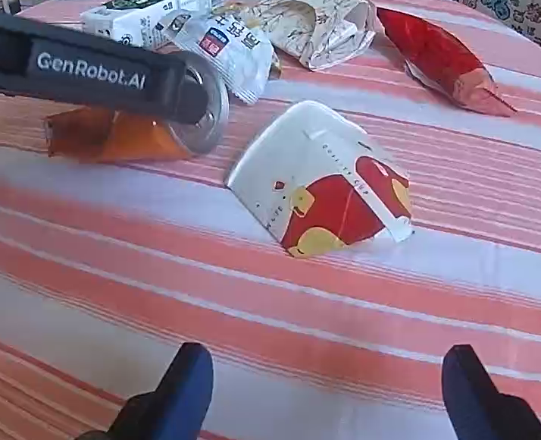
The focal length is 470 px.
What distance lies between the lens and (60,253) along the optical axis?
0.192 m

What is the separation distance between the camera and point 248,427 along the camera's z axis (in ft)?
0.448

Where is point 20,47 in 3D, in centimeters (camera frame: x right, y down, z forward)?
(-7.0, -4.7, 11.1)

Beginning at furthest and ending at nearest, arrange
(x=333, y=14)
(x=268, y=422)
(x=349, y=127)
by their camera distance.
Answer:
(x=333, y=14) → (x=349, y=127) → (x=268, y=422)

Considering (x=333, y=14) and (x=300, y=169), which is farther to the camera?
(x=333, y=14)

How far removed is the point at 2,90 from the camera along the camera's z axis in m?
0.113

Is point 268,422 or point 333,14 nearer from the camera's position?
point 268,422

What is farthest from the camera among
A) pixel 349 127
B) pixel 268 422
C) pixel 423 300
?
pixel 349 127

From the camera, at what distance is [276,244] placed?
19.2cm

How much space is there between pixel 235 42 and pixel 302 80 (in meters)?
0.052

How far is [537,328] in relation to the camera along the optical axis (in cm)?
15.4

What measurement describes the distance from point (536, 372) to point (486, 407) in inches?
3.11

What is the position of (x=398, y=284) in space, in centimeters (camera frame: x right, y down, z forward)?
(4.9, 2.5, 17.3)

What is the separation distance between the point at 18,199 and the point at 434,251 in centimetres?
20.4

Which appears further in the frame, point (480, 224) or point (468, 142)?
point (468, 142)

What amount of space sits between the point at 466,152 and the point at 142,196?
16.8 centimetres

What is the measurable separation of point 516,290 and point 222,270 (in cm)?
11.8

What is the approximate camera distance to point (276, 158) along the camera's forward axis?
0.201 m

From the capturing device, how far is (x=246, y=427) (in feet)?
0.447

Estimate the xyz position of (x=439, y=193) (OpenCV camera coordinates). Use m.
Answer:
(0.079, -0.013, 0.211)

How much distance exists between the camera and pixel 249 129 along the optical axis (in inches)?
10.00

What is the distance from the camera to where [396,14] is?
0.298 m

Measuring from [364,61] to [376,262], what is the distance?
0.597ft
